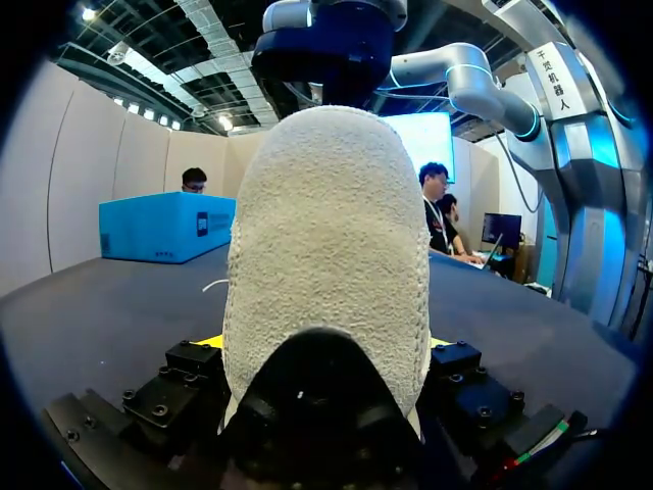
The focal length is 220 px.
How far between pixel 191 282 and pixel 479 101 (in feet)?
2.133

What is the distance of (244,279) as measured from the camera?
0.063m

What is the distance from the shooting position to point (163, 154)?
1736 millimetres

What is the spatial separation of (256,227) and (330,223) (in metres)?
0.023

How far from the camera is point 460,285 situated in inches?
11.66

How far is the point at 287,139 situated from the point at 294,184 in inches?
0.74

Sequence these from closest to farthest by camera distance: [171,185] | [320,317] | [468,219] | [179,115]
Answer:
[320,317] < [171,185] < [468,219] < [179,115]

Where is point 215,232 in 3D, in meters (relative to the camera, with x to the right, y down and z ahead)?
(-0.291, -0.047, 0.524)

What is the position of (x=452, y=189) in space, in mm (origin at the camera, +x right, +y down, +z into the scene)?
(1401, -664, 2004)

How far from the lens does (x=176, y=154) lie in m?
1.882

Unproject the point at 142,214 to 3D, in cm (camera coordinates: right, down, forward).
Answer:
(-37.9, -7.3, 32.6)

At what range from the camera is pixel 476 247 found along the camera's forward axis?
7.328 ft

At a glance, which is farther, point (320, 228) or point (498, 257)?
point (498, 257)

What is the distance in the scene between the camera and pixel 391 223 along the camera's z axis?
6.4 cm

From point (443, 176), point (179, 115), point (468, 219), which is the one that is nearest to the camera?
point (443, 176)

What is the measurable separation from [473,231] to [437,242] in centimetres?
135.4

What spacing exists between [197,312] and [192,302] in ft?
0.097

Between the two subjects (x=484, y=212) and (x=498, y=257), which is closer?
(x=498, y=257)

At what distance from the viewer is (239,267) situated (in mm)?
65

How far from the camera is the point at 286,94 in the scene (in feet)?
14.065

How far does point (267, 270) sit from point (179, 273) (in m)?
0.334

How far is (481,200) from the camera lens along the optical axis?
213.3 centimetres

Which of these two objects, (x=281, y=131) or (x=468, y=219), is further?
(x=468, y=219)
